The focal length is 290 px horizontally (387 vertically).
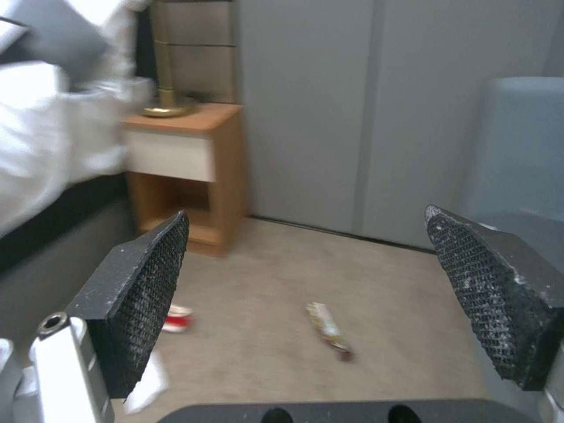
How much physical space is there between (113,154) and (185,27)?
1.475 ft

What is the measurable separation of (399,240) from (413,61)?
22.33 inches

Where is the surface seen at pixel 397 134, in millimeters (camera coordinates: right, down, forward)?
(413, -207, 1033)

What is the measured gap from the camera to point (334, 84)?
1020 millimetres

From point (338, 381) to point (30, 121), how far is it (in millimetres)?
934

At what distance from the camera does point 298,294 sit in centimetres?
106.4

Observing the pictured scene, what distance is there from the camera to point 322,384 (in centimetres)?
80.9

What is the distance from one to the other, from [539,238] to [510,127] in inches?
9.06

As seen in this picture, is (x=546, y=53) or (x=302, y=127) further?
(x=302, y=127)

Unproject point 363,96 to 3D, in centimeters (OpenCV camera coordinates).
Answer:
(28.5, -30.4, 100.7)

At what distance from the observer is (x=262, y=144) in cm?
123.6

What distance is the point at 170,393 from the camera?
780 millimetres

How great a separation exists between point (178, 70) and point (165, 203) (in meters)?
0.512

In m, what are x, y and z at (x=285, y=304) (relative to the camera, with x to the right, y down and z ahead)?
(0.010, 0.251, 1.034)

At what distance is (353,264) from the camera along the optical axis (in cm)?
119.9

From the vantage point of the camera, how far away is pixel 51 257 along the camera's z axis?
1.006m

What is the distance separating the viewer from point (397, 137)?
1.038 metres

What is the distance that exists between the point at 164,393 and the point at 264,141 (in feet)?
2.574

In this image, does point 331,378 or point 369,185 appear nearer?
point 331,378

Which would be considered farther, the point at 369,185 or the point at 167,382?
the point at 369,185

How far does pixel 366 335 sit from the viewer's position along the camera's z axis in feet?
3.071
